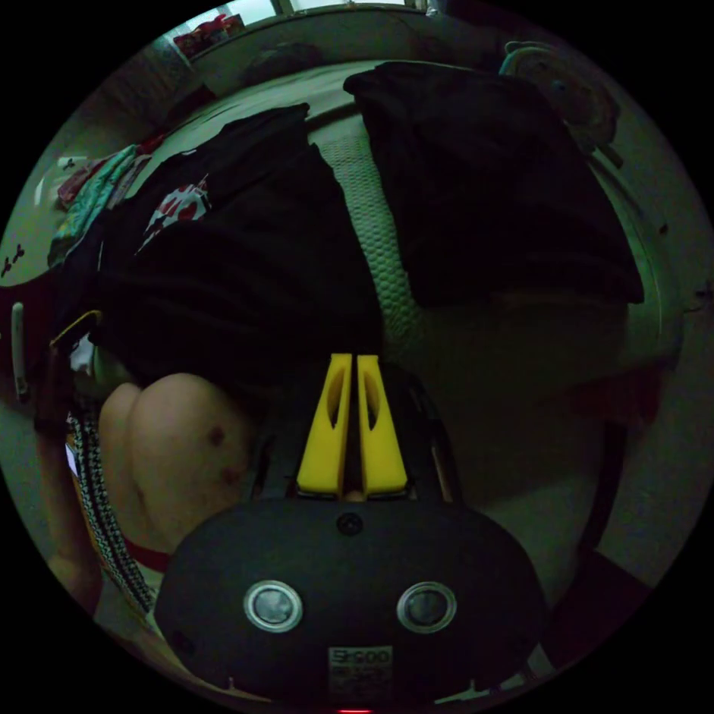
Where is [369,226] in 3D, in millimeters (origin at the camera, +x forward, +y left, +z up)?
(170, -11, 116)

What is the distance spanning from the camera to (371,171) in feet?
0.562

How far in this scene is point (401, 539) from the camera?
0.039 metres

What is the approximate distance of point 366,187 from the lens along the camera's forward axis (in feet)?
0.560

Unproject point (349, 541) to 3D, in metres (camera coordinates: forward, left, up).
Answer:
(0.039, 0.002, -0.044)

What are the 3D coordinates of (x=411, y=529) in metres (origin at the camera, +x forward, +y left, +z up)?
(0.041, -0.014, -0.043)

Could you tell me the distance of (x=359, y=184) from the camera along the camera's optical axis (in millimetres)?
171

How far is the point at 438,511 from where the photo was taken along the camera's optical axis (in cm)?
4.5

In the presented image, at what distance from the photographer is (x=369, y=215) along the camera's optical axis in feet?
0.557

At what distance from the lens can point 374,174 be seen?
171 millimetres

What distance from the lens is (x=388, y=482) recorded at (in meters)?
0.059

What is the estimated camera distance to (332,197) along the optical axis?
0.168 m
